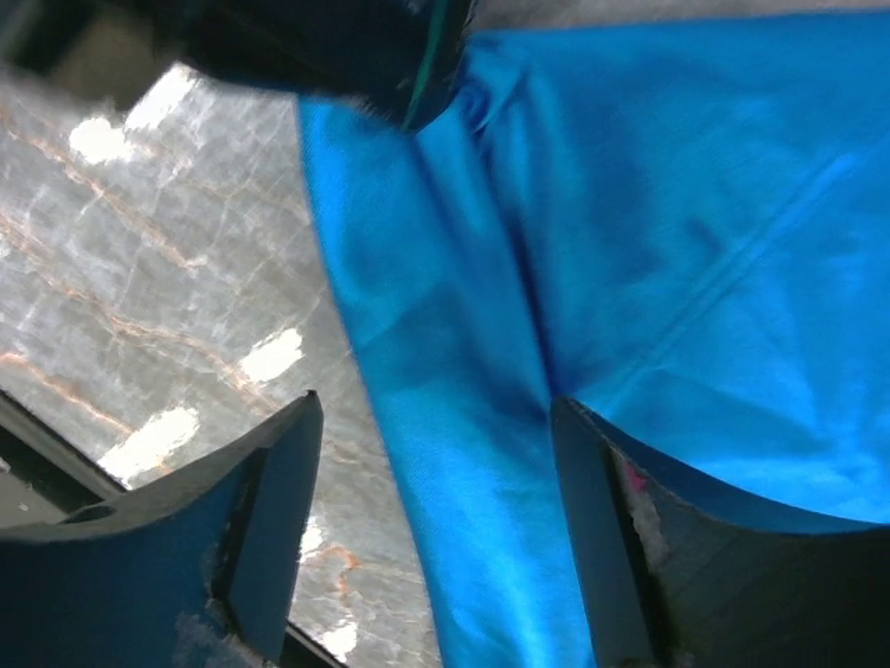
The axial distance from the jaws to the cloth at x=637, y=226 is 4 centimetres.
With the gripper as reference, the cloth sits to the right.
